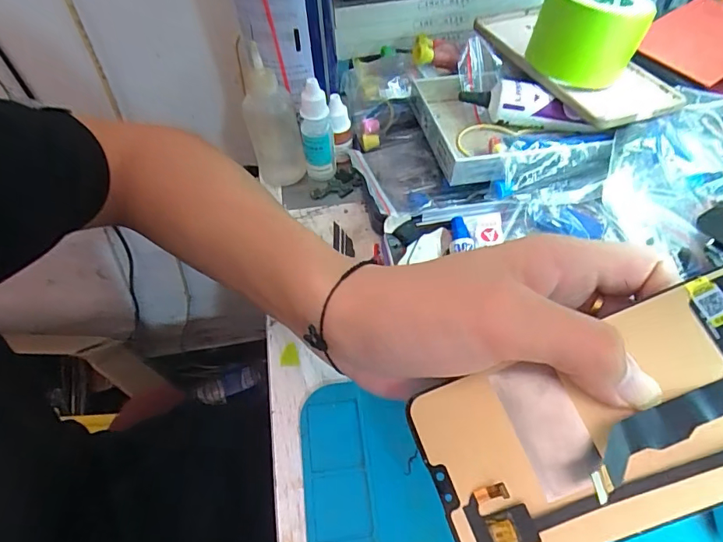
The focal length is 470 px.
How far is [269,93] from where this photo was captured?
0.312 meters

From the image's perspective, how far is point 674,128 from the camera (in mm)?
311

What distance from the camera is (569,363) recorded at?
0.160m

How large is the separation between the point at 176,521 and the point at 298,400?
9.42 inches

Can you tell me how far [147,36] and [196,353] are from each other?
2.530 ft

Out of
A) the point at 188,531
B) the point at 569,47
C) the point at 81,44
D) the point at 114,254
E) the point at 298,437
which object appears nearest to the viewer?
the point at 298,437

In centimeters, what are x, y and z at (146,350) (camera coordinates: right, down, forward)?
(-48.6, 17.8, 106.8)

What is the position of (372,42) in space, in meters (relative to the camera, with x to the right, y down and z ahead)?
(0.010, -0.205, 0.424)

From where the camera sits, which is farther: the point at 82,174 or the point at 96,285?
the point at 96,285

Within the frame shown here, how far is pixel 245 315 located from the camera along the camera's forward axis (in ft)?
3.460

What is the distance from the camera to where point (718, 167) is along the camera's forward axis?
0.914 ft

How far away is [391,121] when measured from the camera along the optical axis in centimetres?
35.9

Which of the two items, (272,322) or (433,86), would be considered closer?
(272,322)

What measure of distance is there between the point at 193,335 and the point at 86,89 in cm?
64.5

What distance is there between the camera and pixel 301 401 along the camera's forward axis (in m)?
0.264

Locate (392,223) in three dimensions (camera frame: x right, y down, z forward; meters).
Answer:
(0.020, -0.030, 0.302)

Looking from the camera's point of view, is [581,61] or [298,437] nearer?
[298,437]

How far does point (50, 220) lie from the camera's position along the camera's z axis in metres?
0.313

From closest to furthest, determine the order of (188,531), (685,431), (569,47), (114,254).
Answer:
(685,431)
(569,47)
(188,531)
(114,254)

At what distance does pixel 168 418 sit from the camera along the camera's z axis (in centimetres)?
51.8

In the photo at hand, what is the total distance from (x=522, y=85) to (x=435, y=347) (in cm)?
24.0

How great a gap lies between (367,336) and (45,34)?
0.523 m
